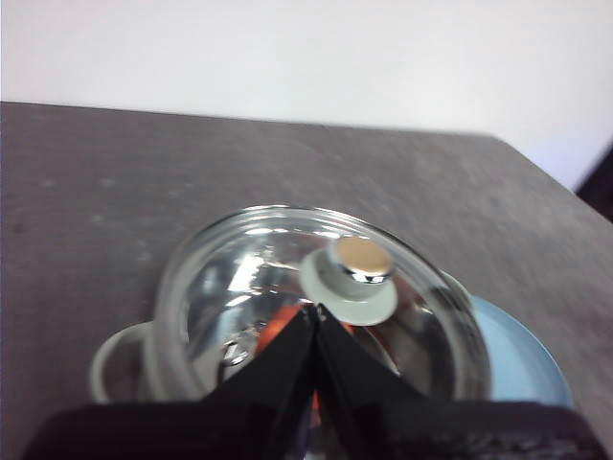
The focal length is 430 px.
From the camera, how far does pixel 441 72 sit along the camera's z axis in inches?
35.69

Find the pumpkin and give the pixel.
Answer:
[276, 329]

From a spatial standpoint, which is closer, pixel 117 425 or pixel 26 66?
pixel 117 425

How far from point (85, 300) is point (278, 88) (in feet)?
1.701

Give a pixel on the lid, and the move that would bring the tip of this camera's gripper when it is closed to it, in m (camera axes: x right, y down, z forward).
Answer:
[316,288], offset (0.002, 0.011, 0.149)

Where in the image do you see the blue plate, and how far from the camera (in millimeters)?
(517, 356), 529 millimeters

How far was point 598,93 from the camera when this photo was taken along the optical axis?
113.8 cm

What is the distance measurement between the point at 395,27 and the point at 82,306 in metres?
0.691

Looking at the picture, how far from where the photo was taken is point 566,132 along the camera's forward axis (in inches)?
47.49

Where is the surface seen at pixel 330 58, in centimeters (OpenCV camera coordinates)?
(3.1, -31.2, 79.4)

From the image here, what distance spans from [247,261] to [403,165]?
22.39 inches

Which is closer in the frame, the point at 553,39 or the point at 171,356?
the point at 171,356

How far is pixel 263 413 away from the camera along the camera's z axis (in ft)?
0.216

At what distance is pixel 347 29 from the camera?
766 millimetres

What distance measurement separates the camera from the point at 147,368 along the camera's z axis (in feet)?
0.865

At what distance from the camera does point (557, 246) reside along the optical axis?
77.6cm

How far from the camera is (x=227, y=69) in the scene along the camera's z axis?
2.400ft

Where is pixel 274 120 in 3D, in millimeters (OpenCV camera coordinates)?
(-76, -213, 839)

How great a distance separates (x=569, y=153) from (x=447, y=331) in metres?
1.163
